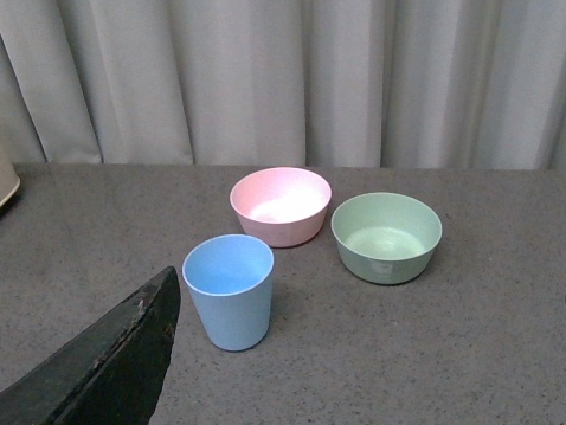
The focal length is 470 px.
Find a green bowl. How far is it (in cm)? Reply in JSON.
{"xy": [386, 232], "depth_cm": 55.5}
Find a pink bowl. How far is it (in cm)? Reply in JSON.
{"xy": [281, 203], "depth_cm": 60.9}
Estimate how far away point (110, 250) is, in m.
0.543
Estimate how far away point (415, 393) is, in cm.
38.2
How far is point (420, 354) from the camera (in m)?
0.415
